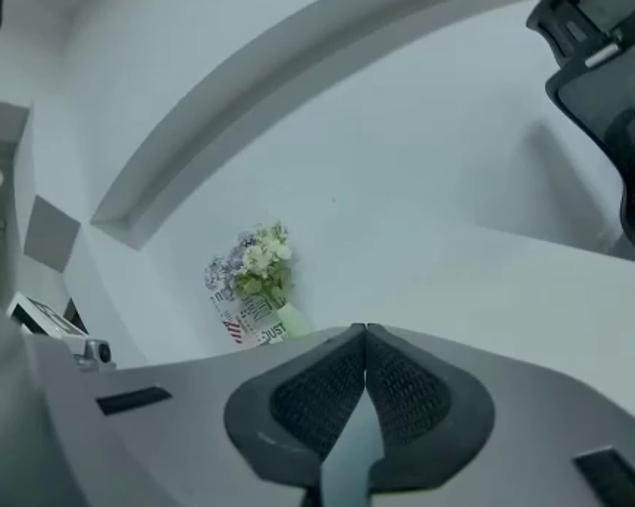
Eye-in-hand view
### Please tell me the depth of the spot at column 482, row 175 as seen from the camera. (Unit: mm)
I'd say 491 mm.

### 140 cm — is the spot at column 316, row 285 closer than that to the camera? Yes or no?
Yes

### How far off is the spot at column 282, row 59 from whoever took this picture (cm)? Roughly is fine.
It's about 52 cm away.

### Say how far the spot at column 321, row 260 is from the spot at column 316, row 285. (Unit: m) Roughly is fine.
0.08 m

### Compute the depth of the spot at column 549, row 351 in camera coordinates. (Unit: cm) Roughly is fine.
15 cm, roughly.

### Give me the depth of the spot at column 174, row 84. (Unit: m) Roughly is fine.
Approximately 0.48 m.

